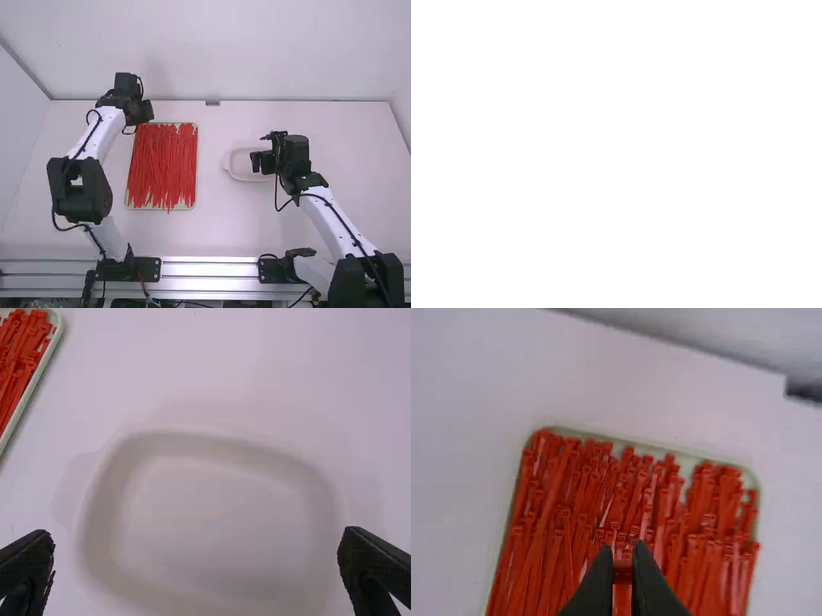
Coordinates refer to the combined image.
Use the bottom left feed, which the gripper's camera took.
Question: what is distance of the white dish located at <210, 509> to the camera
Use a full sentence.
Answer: The picture puts the white dish located at <210, 509> at a depth of 253mm.

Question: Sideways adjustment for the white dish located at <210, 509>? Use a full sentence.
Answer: The TCP must translate sideways to align with the white dish located at <210, 509>, by 11mm right.

